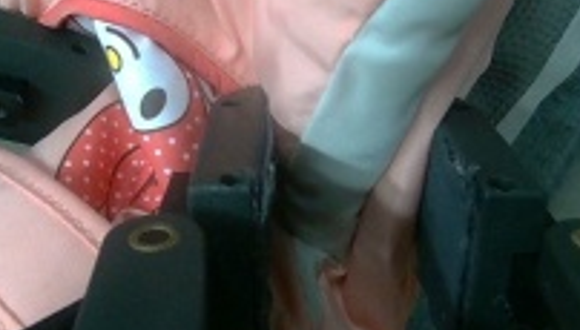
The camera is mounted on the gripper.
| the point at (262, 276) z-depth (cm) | 7.6 |
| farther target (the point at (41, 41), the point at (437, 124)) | point at (41, 41) |
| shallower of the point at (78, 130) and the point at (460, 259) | point at (460, 259) |
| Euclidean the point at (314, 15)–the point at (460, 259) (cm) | 3.5 |
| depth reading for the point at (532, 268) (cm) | 7.5 |
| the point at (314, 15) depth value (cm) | 7.9 |
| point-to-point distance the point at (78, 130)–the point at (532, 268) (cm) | 7.6 |
